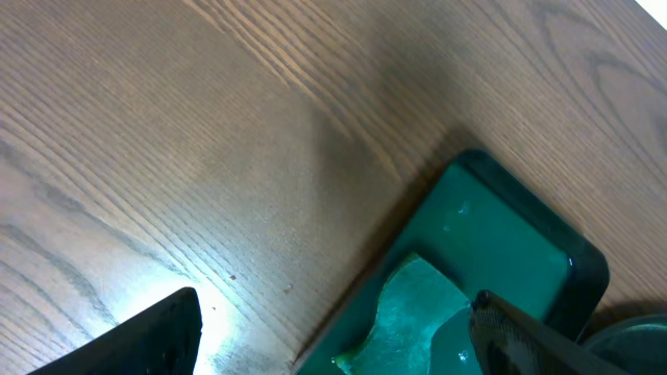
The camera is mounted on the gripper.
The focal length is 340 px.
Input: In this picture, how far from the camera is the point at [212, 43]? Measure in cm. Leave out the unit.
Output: 30.4
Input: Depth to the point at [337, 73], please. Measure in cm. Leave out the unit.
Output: 32.1
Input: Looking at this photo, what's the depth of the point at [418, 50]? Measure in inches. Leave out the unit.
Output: 13.3
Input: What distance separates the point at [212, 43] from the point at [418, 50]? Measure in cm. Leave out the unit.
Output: 19.7
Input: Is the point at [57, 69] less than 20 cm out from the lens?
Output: Nope
